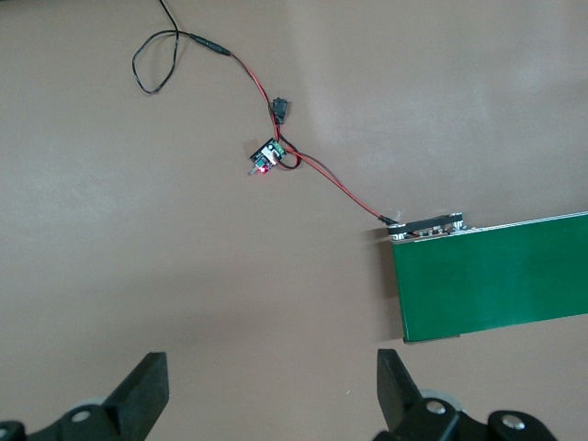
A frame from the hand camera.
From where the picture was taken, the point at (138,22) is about 21.7 inches away.
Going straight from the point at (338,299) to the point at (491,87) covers 16.5 inches.
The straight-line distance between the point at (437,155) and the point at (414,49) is 6.7 inches.
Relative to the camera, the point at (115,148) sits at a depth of 22.4 inches.
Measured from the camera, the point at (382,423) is 23.9 inches away.
